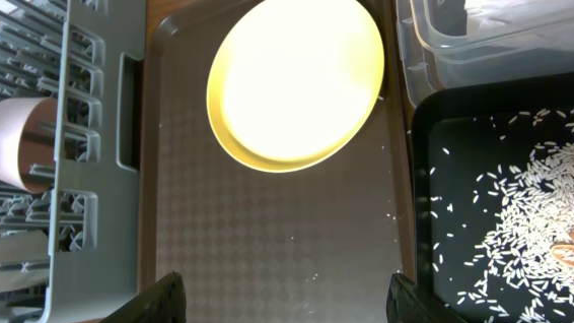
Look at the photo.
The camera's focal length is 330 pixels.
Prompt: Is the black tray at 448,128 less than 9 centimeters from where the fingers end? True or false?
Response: false

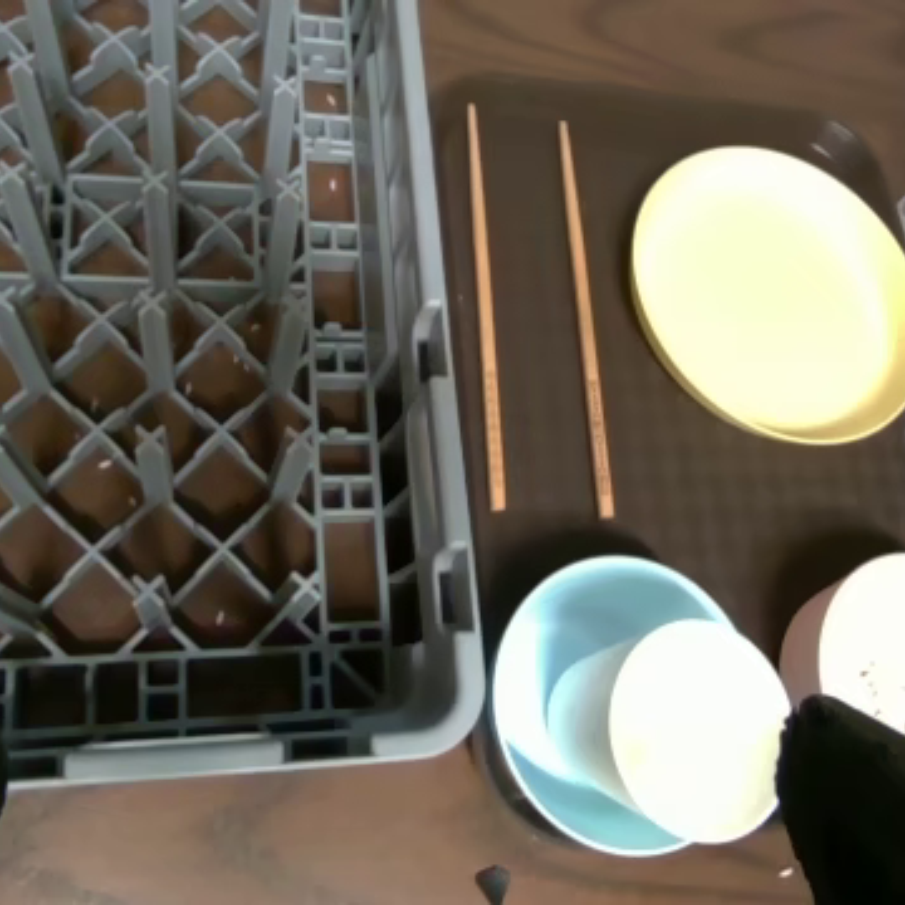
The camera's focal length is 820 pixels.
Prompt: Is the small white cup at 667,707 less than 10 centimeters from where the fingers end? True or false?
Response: false

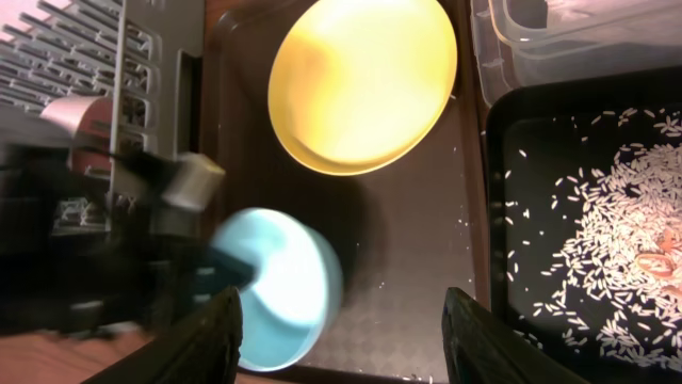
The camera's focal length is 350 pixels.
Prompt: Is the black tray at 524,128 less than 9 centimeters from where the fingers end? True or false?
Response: false

